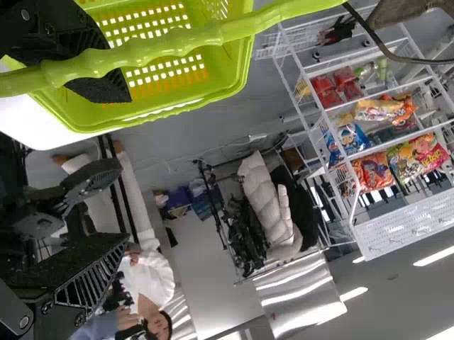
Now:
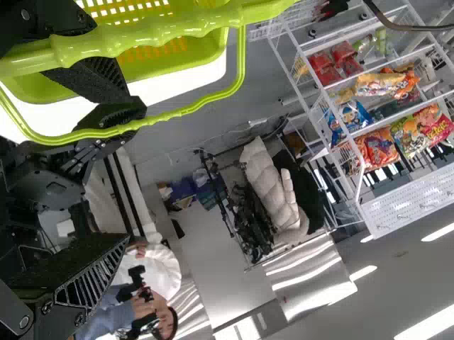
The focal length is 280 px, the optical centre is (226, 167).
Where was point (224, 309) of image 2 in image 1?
[212, 321]
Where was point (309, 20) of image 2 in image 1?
[314, 43]
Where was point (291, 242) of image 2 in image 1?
[283, 258]
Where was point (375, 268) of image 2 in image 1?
[366, 289]
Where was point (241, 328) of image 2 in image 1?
out of view
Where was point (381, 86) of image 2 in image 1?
[380, 112]
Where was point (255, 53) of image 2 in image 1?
[260, 71]
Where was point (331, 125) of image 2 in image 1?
[330, 146]
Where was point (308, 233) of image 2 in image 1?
[301, 250]
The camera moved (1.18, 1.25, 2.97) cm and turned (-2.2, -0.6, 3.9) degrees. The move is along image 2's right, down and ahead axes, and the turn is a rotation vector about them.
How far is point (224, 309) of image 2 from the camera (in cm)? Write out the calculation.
Same point in image 1: (212, 321)
Lens distortion: small
With the camera's turn undone = (212, 321) rotated by (2.2, 0.6, -3.9) degrees = (225, 308)
Parallax in x = 225 - 224 = 1 px, too small to triangulate
Depth by eye ≈ 462.5 cm
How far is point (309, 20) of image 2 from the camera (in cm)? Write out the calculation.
Same point in image 1: (314, 43)
Lens distortion: small
With the camera's turn undone = (314, 43) rotated by (2.2, 0.6, -3.9) degrees = (310, 24)
Parallax in y = 24 - 20 = 4 px, too small to triangulate
Depth by eye ≈ 174.9 cm
